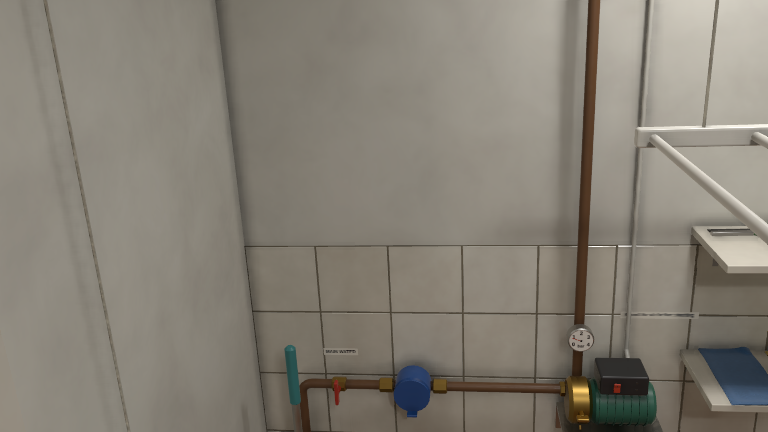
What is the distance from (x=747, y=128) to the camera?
33.01 inches

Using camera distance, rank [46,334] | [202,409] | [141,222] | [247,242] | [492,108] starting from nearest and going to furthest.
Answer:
[46,334]
[141,222]
[202,409]
[492,108]
[247,242]

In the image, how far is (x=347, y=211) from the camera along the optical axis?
1.839 metres

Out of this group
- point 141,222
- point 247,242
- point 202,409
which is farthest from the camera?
point 247,242

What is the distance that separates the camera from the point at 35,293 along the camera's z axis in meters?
0.988

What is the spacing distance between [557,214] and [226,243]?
0.857 metres

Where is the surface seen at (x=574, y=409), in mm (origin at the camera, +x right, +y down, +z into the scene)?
(495, 502, 1782)

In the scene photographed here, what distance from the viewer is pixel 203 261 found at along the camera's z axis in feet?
5.289

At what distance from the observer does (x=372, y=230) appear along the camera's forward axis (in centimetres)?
184.8

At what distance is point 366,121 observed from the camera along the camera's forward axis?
1.755 meters

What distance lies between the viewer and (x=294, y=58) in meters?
1.725

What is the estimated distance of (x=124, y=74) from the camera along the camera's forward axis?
1.250 metres

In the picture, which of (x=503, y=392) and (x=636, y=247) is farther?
(x=503, y=392)

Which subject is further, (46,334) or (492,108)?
(492,108)

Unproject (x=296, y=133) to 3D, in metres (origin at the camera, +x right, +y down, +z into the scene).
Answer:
(-0.228, -0.215, 1.786)

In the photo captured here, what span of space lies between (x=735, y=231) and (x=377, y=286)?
91.4cm

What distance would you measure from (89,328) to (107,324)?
31 millimetres

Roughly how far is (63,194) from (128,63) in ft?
1.060

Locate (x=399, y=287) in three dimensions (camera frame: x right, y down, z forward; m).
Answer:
(0.043, 0.197, 1.889)

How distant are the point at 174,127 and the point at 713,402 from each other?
1.381m

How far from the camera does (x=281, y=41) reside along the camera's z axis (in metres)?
1.715

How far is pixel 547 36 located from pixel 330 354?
41.30 inches

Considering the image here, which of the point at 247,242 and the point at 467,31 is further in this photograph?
the point at 247,242
